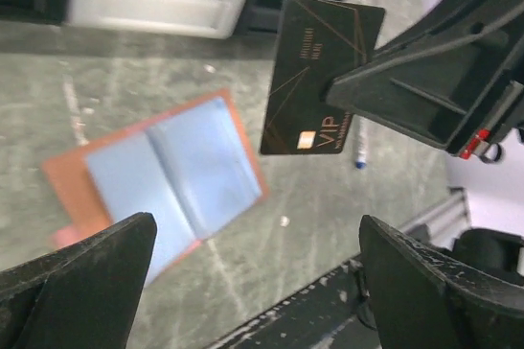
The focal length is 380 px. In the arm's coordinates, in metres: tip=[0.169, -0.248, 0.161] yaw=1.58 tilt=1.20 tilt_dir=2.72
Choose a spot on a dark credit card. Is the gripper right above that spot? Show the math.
Dark credit card: at (328, 36)
Where the gripper would land: (114, 228)
Offset right in the image ≈ 0.033 m
Offset up in the image ≈ 0.092 m
Image right, in the arm's axes = (cos(yaw), sin(yaw)) = (cos(1.58), sin(1.58)) = (-0.009, 1.000)
Image up, in the arm's axes = (-sin(yaw), cos(yaw)) = (-1.000, -0.009)
Move = offset right × image right + offset up × image up = 0.033 × (-0.009, 1.000) + 0.092 × (-1.000, -0.009) = (-0.092, 0.032) m
Target = tip + move = (0.169, -0.248) + (-0.092, 0.032) = (0.077, -0.216) m
Distance to move = √((-0.092)² + 0.032²) = 0.097 m
Lined up (within 0.02 m)? 0.097 ≥ 0.02, so no
